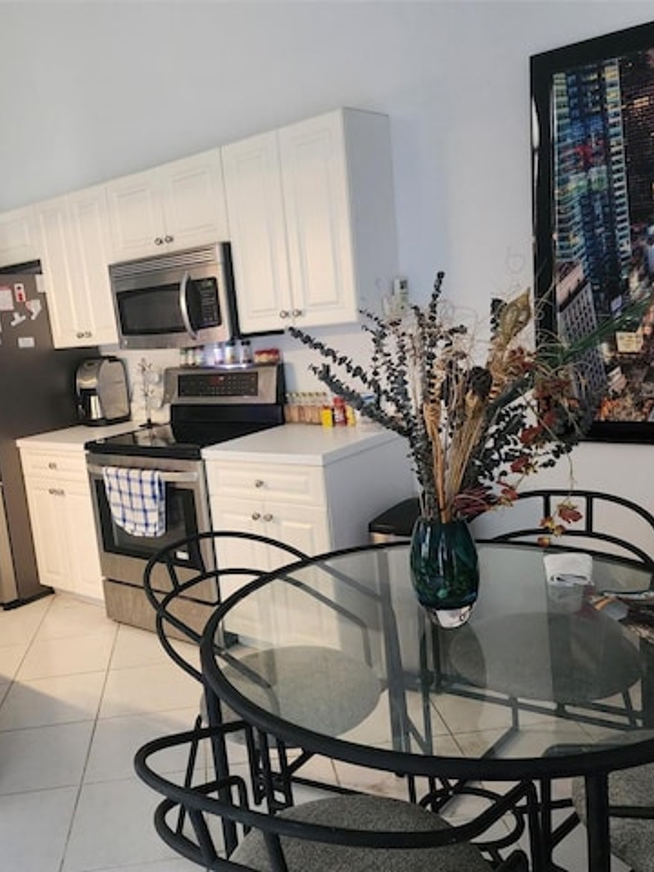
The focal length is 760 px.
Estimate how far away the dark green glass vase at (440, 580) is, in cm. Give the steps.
Edge pixels: (446, 521), (446, 629)
Physical span ≈ 23.0 cm
Apparent span = 629 - 521 = 108 px
Distance = focal length · physical span / apparent span = 760 · 23.0 / 108 = 161.9 cm
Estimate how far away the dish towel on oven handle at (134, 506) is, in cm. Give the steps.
Edge pixels: (135, 469), (135, 537)
Physical span ≈ 31.2 cm
Apparent span = 537 - 469 = 68 px
Distance = focal length · physical span / apparent span = 760 · 31.2 / 68 = 348.7 cm
